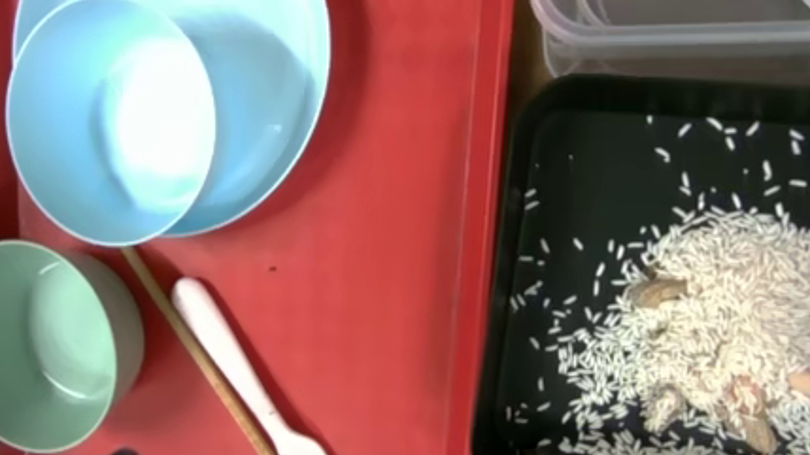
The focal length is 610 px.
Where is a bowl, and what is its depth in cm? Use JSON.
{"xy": [42, 335], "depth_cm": 38.1}
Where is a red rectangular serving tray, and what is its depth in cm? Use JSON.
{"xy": [344, 274], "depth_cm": 32.2}
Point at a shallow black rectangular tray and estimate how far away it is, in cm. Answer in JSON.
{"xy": [605, 182], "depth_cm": 28.1}
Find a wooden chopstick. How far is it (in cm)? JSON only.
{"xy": [159, 297], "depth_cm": 34.8}
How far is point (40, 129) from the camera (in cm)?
32.1
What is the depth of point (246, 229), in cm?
33.4
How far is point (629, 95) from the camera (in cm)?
26.1
